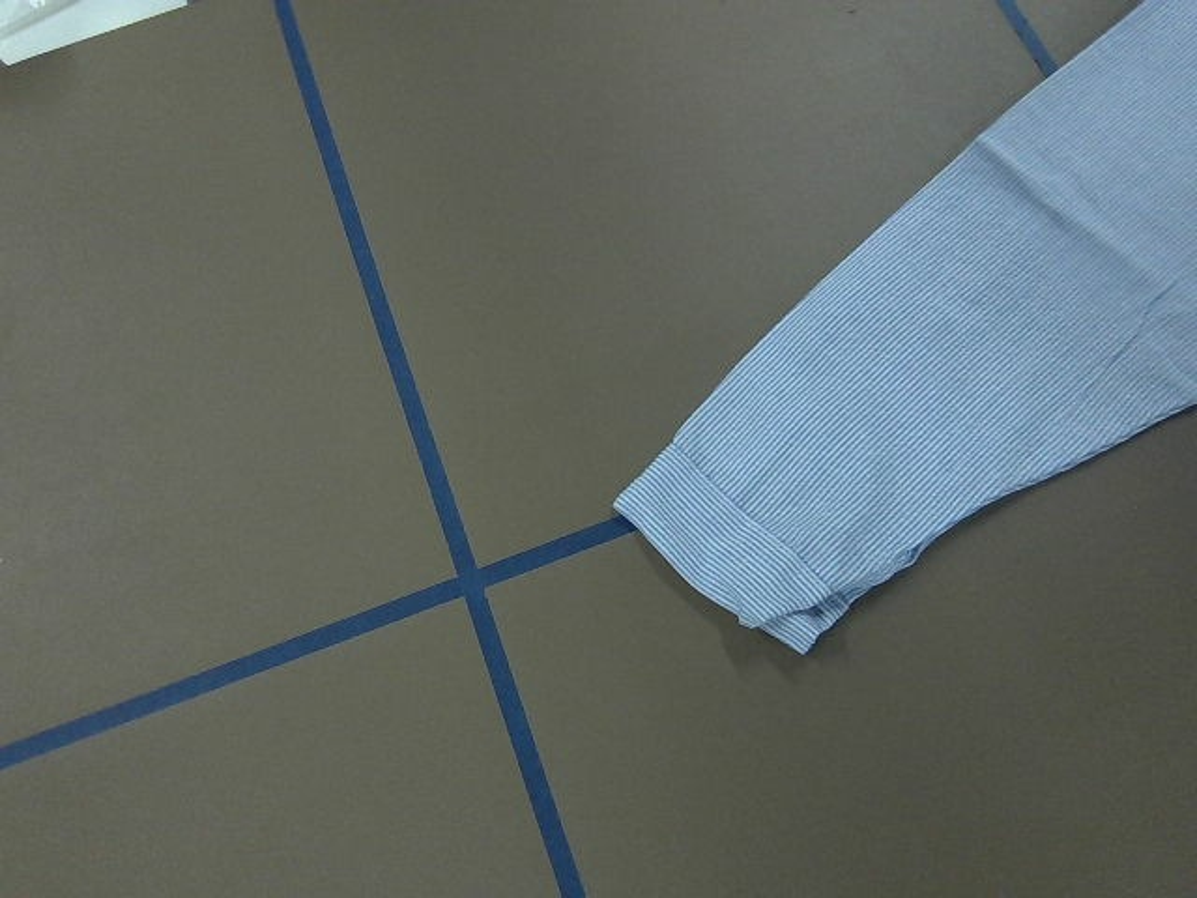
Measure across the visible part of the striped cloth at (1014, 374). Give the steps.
Physical size ≈ 15.6 cm
Endpoints: (882, 228), (1088, 455)
Apparent size = √((1088 - 882)² + (455 - 228)²) = 307 px
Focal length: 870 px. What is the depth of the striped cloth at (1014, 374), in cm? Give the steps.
Depth = focal length × physical size / apparent size = 870 × 15.6 / 307 = 44.2 cm
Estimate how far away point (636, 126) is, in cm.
49.2
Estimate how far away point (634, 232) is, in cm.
47.3
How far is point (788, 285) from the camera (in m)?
0.46
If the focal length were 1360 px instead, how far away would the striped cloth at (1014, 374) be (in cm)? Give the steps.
Depth = focal length × physical size / apparent size = 1360 × 15.6 / 307 = 69.1 cm
